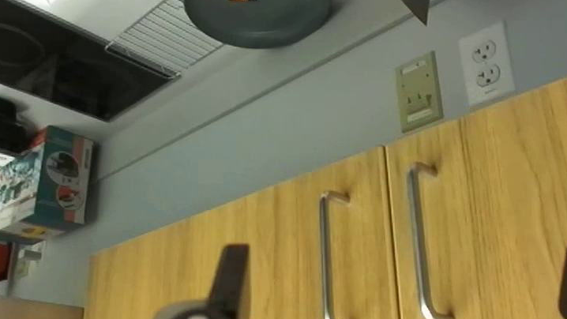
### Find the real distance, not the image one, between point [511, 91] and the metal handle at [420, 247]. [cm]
~48.8 centimetres

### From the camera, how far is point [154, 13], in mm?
~1102 millimetres

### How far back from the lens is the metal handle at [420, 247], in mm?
~369 millimetres

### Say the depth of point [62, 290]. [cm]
~157.3 centimetres

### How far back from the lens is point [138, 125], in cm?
~148.5 centimetres

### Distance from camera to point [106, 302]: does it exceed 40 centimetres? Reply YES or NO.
YES

